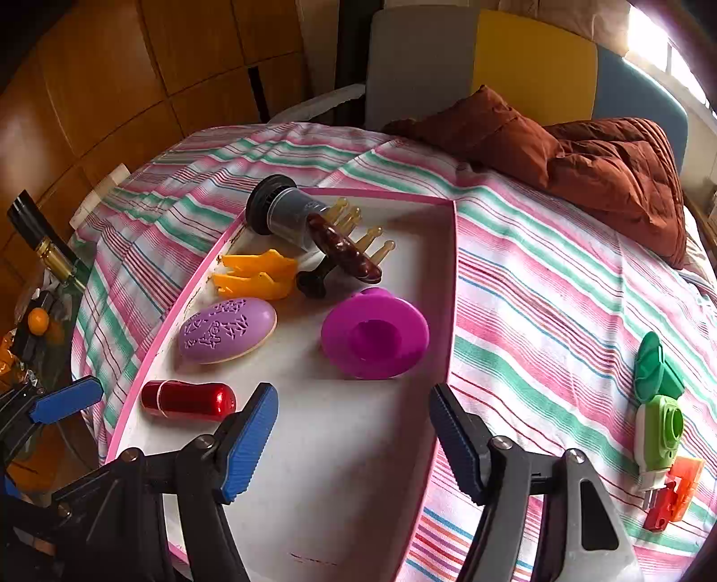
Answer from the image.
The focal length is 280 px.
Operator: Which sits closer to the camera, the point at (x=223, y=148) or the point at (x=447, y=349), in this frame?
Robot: the point at (x=447, y=349)
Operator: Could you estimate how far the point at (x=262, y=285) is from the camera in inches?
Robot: 7.0 in
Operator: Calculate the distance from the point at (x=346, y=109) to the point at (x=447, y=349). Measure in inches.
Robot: 41.3 in
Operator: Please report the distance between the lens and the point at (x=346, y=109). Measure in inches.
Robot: 32.7 in
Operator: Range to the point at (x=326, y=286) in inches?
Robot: 7.9 in
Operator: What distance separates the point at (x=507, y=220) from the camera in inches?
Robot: 9.1 in
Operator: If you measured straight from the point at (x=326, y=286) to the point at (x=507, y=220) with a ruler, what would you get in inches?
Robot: 7.5 in
